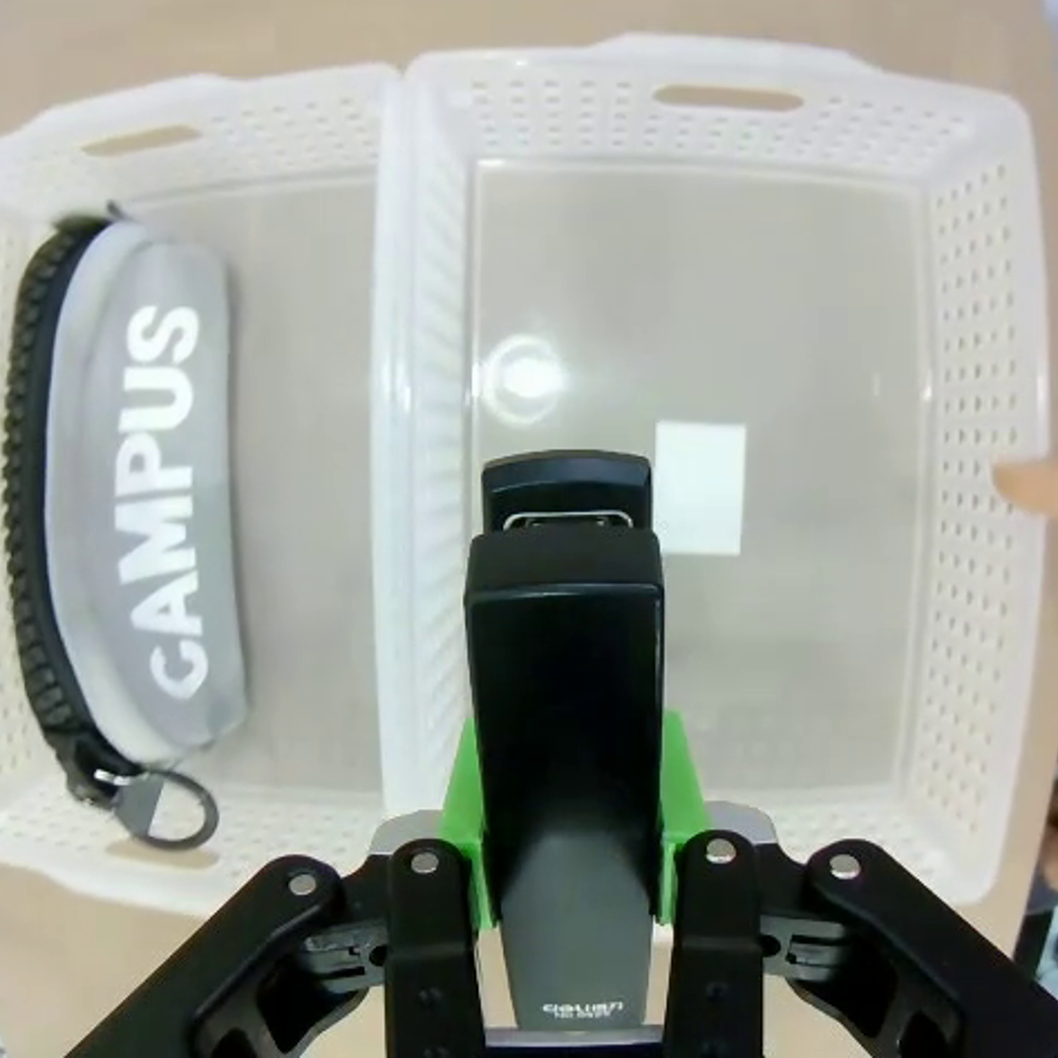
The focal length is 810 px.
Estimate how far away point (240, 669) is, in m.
0.316
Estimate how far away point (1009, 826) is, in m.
0.327
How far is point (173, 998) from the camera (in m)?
0.076
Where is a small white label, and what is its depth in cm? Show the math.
Position in the image: (698, 520)
Edge pixels: (696, 554), (701, 422)
Size in pixels = √((701 − 696)² + (554 − 422)²) = 132 px
Real size ≈ 5.2 cm
Depth = focal length × real size / size in pixels = 810 × 5.2 / 132 = 31.9 cm
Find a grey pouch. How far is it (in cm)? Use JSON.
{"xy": [117, 419], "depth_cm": 25.4}
